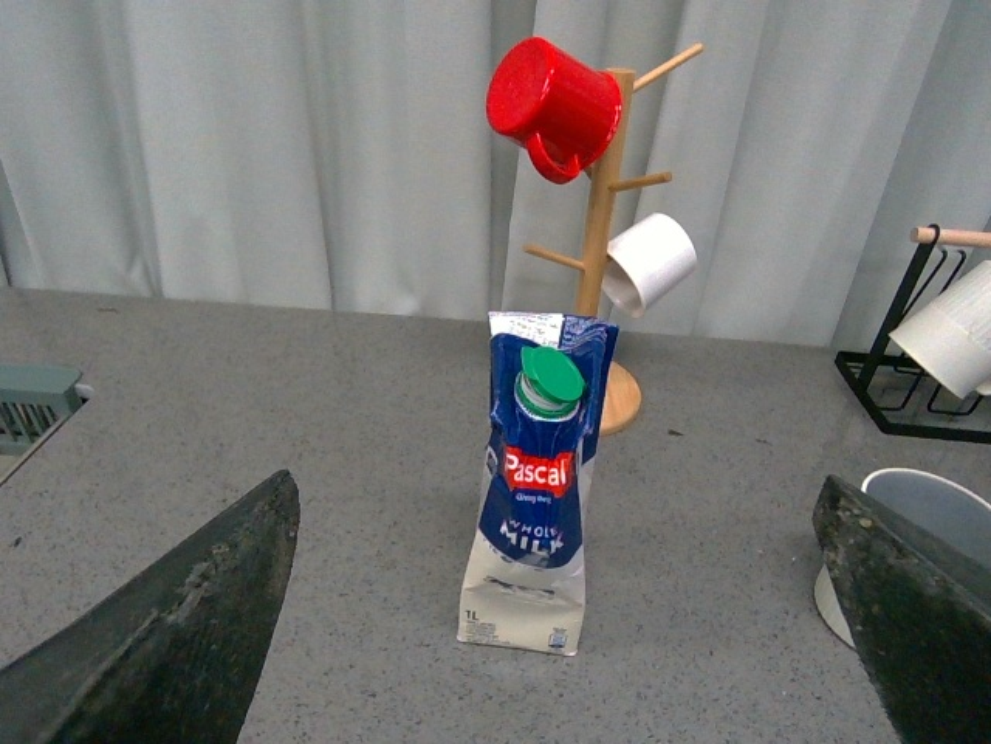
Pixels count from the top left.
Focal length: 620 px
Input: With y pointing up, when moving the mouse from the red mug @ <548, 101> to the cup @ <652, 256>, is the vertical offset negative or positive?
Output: negative
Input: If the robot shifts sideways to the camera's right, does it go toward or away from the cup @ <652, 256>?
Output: toward
